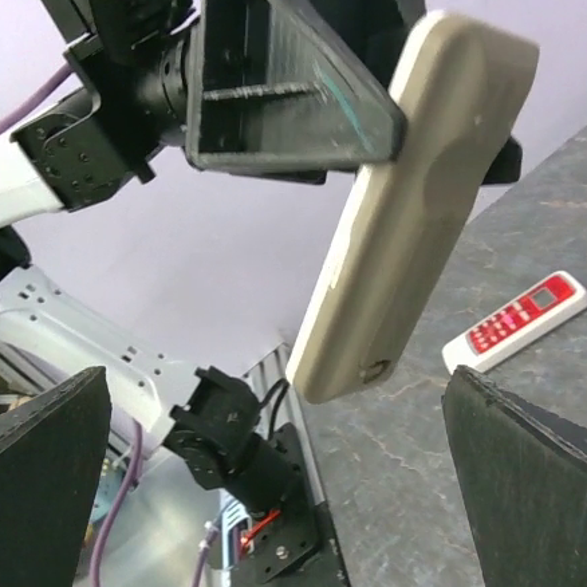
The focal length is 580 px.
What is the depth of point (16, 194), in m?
0.379
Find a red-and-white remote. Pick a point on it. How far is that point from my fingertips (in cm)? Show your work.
Where the fingertips would meet: pixel (276, 376), depth ≈ 15.0 cm
Red-and-white remote: pixel (555, 299), depth ≈ 49.5 cm
Forward = object depth − fingertip depth = 49.5 − 15.0 = 34.5 cm
Right of the fingertips ≈ 23.6 cm
Down from the fingertips ≈ -2.7 cm
Total distance = √(forward² + right² + down²) = √(34.5² + 23.6² + (-2.7)²) = 41.9 cm
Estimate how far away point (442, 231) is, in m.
0.179
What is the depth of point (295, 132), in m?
0.186
